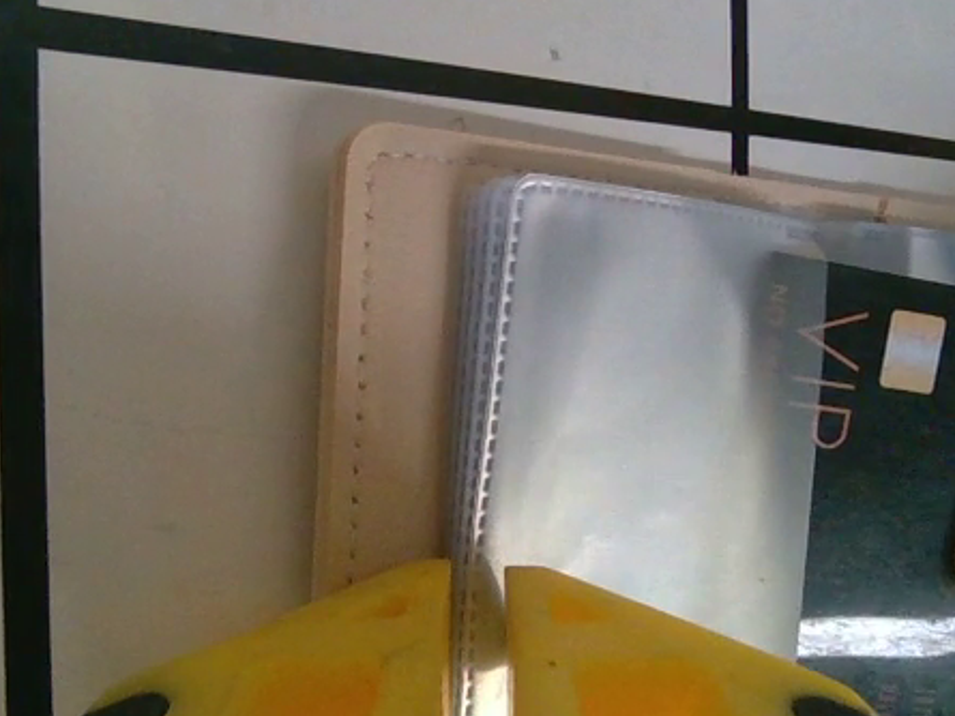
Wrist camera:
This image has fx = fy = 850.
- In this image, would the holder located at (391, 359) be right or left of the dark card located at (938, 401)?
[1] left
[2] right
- [1] left
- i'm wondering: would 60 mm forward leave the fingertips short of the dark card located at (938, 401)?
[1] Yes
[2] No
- [2] No
